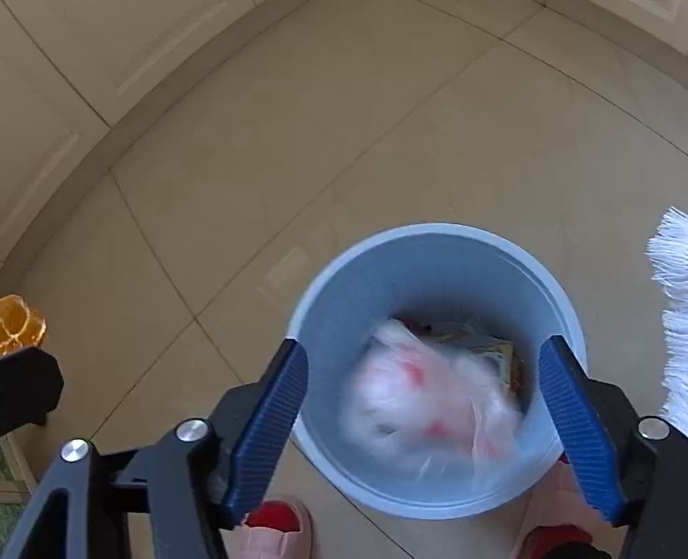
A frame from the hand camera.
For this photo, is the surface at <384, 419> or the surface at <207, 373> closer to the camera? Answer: The surface at <384, 419>
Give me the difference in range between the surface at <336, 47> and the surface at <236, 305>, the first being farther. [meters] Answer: 0.141 m
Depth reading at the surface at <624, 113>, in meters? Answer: 0.612 m
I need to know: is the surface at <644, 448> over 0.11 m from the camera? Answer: Nope
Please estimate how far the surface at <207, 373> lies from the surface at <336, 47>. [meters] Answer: 0.688 m
